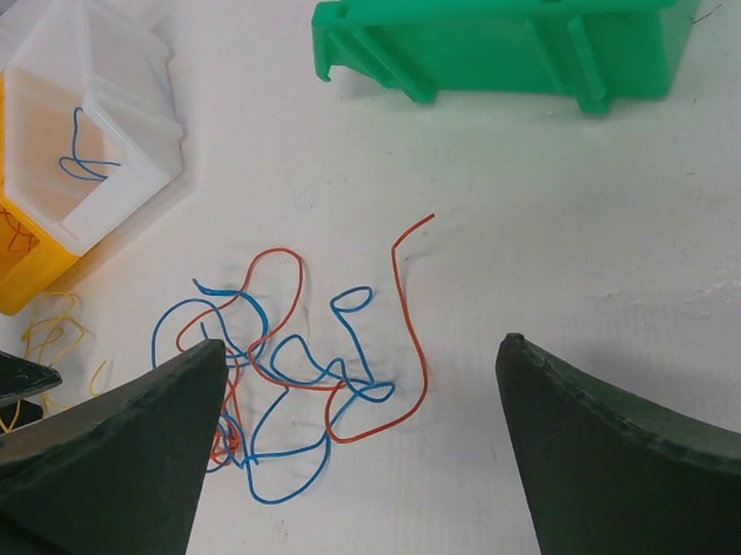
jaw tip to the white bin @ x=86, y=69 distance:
31.5 cm
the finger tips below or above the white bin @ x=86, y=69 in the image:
below
